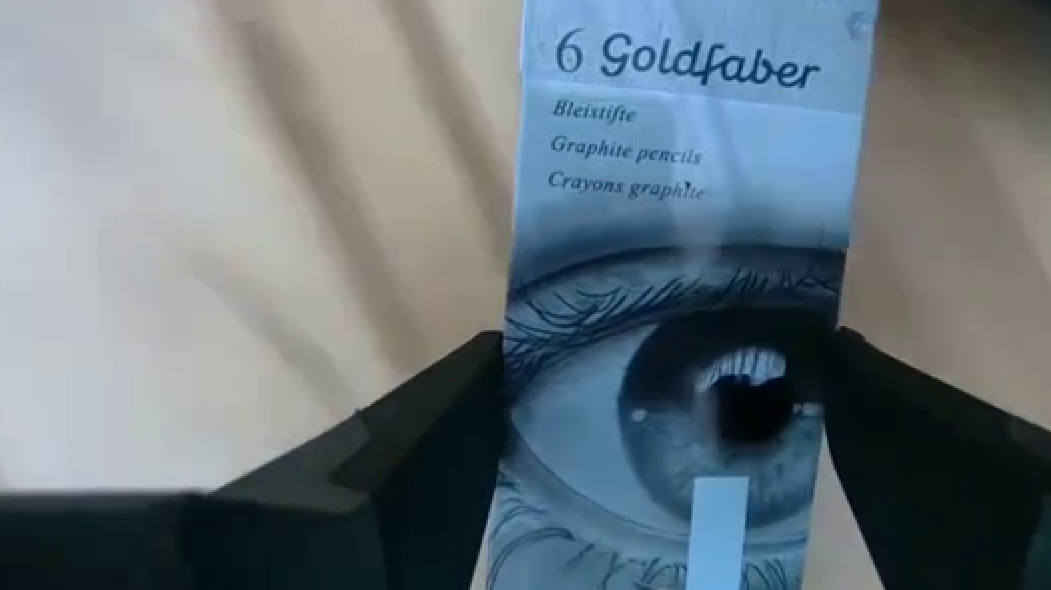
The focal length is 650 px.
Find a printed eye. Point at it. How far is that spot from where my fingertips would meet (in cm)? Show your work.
Where the fingertips would meet: at (672, 364), depth ≈ 10.9 cm
Printed eye: at (670, 341), depth ≈ 9.5 cm
Forward = object depth − fingertip depth = 9.5 − 10.9 = -1.4 cm
Right of the fingertips ≈ -0.2 cm
Down from the fingertips ≈ -0.6 cm
Total distance = √(forward² + right² + down²) = √((-1.4)² + (-0.2)² + (-0.6)²) = 1.5 cm
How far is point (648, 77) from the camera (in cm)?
9.2
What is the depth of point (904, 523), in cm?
8.1
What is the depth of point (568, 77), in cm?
9.3
